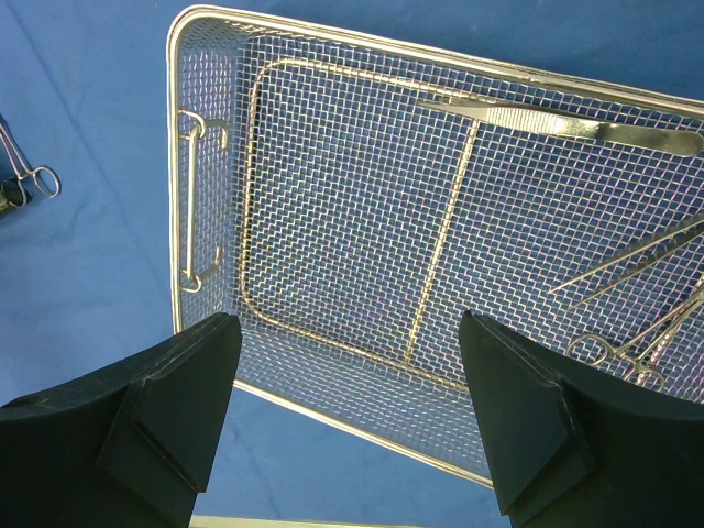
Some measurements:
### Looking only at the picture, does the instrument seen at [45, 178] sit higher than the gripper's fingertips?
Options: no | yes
yes

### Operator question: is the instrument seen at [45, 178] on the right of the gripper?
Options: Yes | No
No

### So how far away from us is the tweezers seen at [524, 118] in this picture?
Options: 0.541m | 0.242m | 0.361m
0.242m

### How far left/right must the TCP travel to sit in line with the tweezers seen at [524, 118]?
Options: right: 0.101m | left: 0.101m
right: 0.101m

